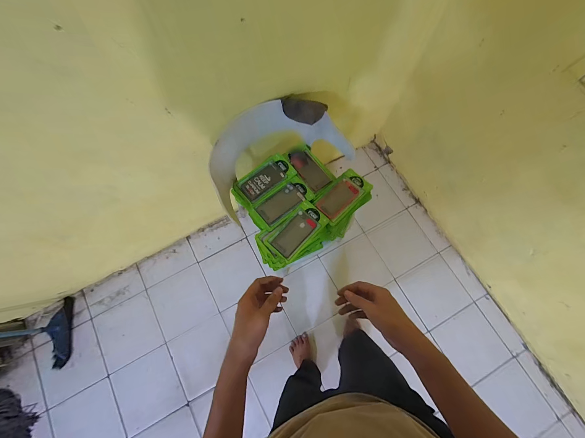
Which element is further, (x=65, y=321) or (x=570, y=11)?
(x=65, y=321)

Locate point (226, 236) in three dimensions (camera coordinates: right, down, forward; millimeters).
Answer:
(-371, 99, 1433)

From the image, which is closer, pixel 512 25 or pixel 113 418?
pixel 512 25

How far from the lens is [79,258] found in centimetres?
124.4

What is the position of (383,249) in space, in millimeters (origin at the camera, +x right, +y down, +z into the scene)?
(492, 165, 1388)

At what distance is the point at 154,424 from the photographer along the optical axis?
1.152m

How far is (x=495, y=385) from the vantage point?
3.906 ft

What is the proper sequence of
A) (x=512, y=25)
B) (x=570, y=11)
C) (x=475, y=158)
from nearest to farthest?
(x=570, y=11), (x=512, y=25), (x=475, y=158)

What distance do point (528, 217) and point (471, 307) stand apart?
22.81 inches

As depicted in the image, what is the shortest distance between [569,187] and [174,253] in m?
1.666

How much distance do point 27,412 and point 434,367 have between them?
1687 millimetres

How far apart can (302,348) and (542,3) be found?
1.445 metres

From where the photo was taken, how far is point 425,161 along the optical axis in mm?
1237

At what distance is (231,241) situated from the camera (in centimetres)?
142.3

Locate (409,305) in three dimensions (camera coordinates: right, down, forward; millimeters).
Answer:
(598, 445, 1311)

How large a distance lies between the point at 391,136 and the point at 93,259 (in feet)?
5.446

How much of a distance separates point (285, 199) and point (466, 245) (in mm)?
1004

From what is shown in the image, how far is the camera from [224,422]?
0.337 m

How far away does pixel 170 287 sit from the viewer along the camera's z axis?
4.434ft

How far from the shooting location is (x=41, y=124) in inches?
28.01

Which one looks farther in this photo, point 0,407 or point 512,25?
point 0,407

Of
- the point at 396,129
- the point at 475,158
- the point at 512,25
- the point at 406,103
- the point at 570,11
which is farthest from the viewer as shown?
the point at 396,129

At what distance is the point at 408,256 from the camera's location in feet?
4.558
